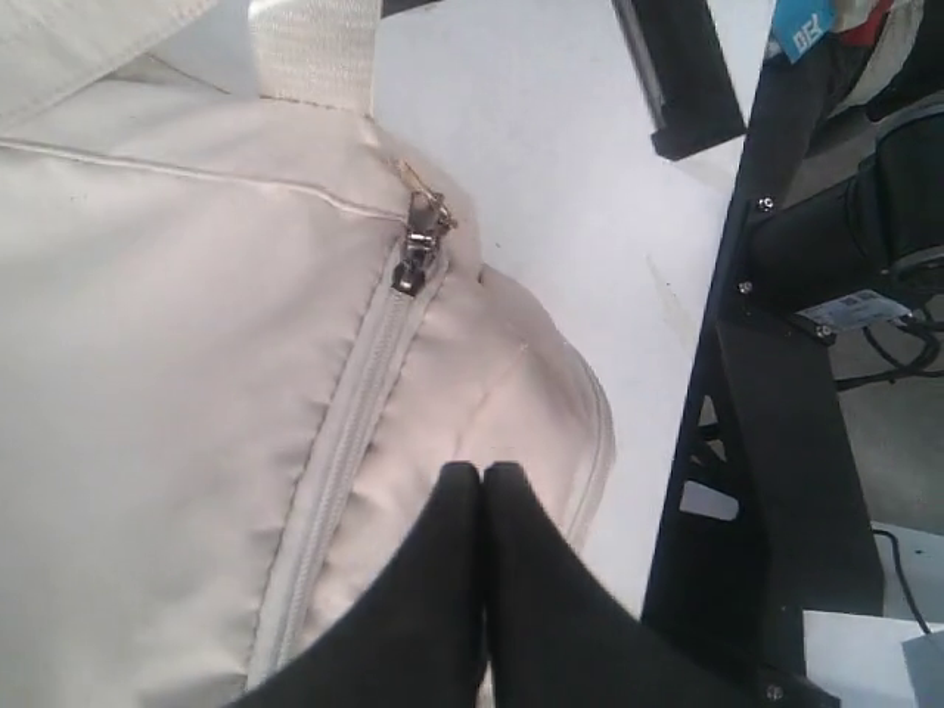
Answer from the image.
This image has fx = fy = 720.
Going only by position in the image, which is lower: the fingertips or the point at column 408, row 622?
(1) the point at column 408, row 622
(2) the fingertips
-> 1
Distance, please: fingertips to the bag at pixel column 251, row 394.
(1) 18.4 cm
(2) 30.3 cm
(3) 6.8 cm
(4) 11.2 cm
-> 1
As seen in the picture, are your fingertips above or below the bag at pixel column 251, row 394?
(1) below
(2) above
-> 1
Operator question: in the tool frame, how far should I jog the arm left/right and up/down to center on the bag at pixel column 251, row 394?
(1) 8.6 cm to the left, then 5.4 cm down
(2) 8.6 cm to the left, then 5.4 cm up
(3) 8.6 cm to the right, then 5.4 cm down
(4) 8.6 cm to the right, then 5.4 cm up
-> 1
